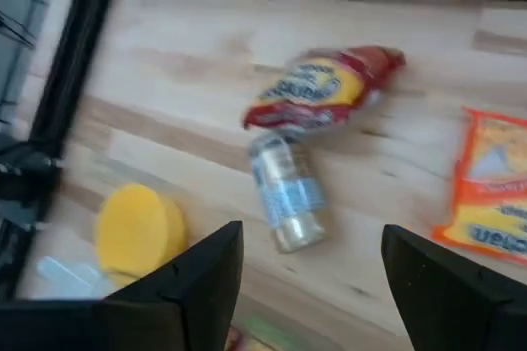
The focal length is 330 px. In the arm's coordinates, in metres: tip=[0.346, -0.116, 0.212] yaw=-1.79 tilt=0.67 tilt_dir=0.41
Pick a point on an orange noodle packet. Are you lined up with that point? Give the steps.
Orange noodle packet: at (524, 200)
Going straight down, the gripper lands at: (394, 237)
Error right in the image ~ 0.100 m
Error up in the image ~ 0.027 m
Image right, in the arm's axes = (cos(yaw), sin(yaw)) = (cos(-1.79), sin(-1.79)) = (-0.217, -0.976)
Image up, in the arm's axes = (-sin(yaw), cos(yaw)) = (0.976, -0.217)
Move = error right * image right + error up * image up = 0.100 * (-0.217, -0.976) + 0.027 * (0.976, -0.217) = (0.005, -0.103) m
New position = tip + move = (0.346, -0.116) + (0.005, -0.103) = (0.351, -0.219) m
Length of the move = sqrt(0.005**2 + (-0.103)**2) = 0.103 m
Lined up (within 0.02 m)? 0.103 >= 0.02, so no
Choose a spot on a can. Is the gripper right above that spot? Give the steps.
Can: at (286, 204)
Going straight down, the gripper lands at: (394, 237)
Error right in the image ~ -0.085 m
Error up in the image ~ 0.029 m
Image right, in the arm's axes = (cos(yaw), sin(yaw)) = (cos(-1.79), sin(-1.79)) = (-0.217, -0.976)
Image up, in the arm's axes = (-sin(yaw), cos(yaw)) = (0.976, -0.217)
Move = error right * image right + error up * image up = -0.085 * (-0.217, -0.976) + 0.029 * (0.976, -0.217) = (0.047, 0.077) m
New position = tip + move = (0.346, -0.116) + (0.047, 0.077) = (0.393, -0.039) m
Length of the move = sqrt(0.047**2 + 0.077**2) = 0.090 m
Lined up (within 0.02 m)? 0.090 >= 0.02, so no
